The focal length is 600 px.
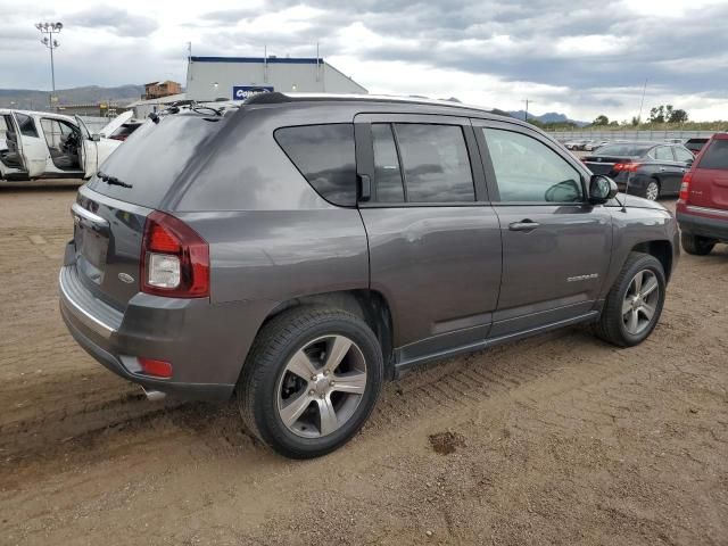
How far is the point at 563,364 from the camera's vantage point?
4406 mm

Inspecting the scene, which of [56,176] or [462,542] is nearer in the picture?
[462,542]

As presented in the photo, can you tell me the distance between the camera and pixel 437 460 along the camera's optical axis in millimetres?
3123

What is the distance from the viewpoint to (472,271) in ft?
11.3

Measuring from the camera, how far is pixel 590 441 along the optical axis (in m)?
3.31

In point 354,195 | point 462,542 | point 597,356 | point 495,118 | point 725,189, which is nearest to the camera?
point 462,542

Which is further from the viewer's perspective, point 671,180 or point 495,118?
point 671,180

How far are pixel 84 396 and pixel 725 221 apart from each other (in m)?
7.56

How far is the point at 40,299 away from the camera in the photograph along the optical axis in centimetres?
566

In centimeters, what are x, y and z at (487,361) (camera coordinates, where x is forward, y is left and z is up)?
(441, -91, -65)

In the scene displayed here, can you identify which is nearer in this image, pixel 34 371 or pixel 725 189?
pixel 34 371

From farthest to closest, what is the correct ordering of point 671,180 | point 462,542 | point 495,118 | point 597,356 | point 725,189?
1. point 671,180
2. point 725,189
3. point 597,356
4. point 495,118
5. point 462,542

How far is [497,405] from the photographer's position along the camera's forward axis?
3.72 metres

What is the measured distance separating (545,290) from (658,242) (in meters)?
1.59

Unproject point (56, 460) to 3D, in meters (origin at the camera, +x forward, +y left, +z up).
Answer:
(3.03, 1.57, -0.95)

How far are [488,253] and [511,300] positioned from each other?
0.42m

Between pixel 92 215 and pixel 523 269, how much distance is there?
8.19 ft

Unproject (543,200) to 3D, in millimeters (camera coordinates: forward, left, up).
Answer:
(3928, -1182, 477)

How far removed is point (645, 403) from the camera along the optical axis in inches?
149

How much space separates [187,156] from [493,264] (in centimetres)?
184

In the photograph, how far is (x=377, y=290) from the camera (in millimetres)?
3094

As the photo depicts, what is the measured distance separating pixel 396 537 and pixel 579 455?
1200mm

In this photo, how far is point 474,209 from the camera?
3506 mm
